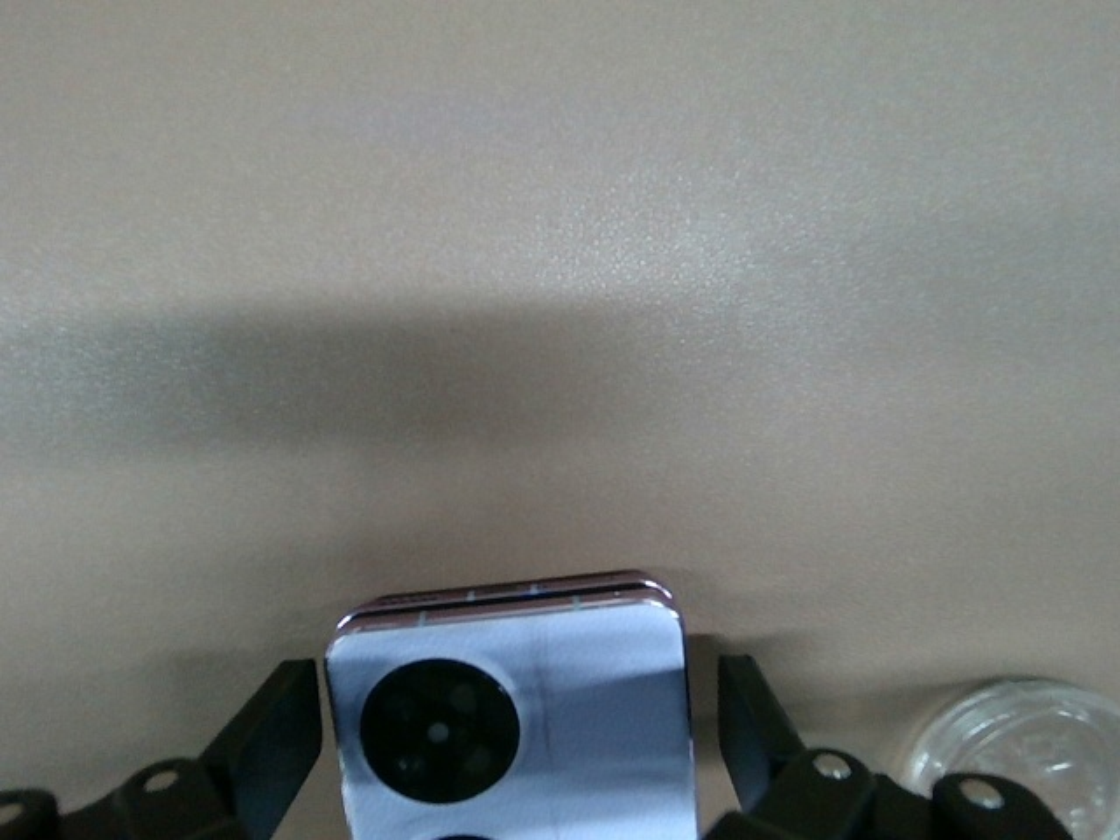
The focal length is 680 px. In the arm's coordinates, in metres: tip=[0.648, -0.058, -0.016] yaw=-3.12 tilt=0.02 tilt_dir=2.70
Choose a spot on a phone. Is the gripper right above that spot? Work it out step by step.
Phone: at (511, 709)
Where the gripper would land: (519, 669)
Error right in the image ≈ -0.001 m
Error up in the image ≈ 0.006 m (as if seen from straight overhead; perspective puts the point's pixel below the landing spot)
Image right, in the arm's axes = (cos(yaw), sin(yaw)) = (cos(-3.12), sin(-3.12)) = (-1.000, -0.022)
Image up, in the arm's axes = (-sin(yaw), cos(yaw)) = (0.022, -1.000)
Move = error right × image right + error up × image up = -0.001 × (-1.000, -0.022) + 0.006 × (0.022, -1.000) = (0.001, -0.006) m
Goal = tip + move = (0.648, -0.058) + (0.001, -0.006) = (0.649, -0.064) m
Distance to move = √(0.001² + (-0.006)²) = 0.006 m
Lined up (within 0.02 m)? 0.006 < 0.02, so yes
